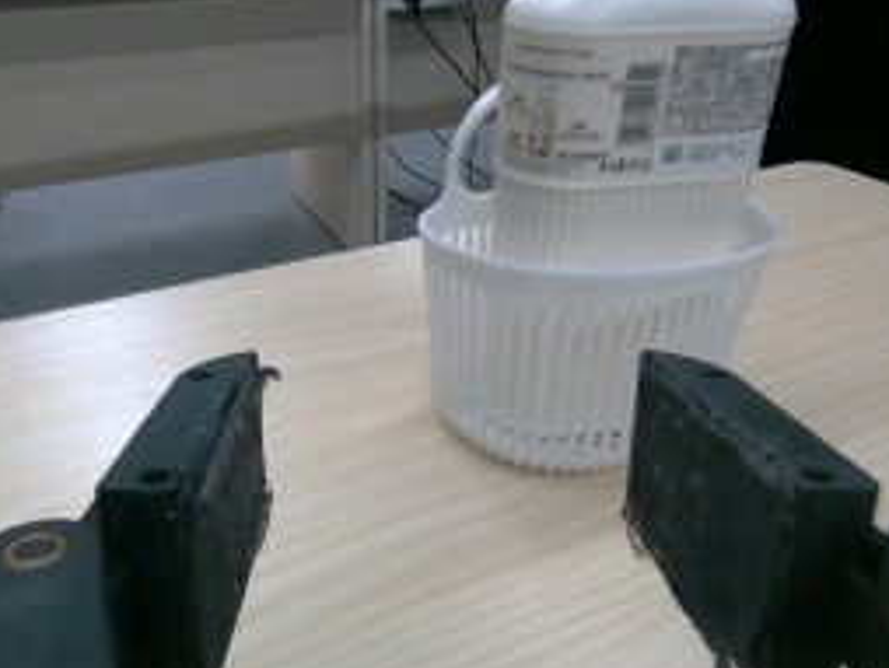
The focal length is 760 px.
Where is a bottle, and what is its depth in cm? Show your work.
Location: (649, 29)
Edge pixels: (498, 96), (771, 103)
Apparent size = sqrt((771 - 498)**2 + (103 - 96)**2) = 273 px
Actual size ~ 9.3 cm
Depth = focal length * actual size / apparent size = 760 * 9.3 / 273 = 25.9 cm
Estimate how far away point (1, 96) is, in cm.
135.3
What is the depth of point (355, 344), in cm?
40.0
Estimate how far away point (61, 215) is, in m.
2.14
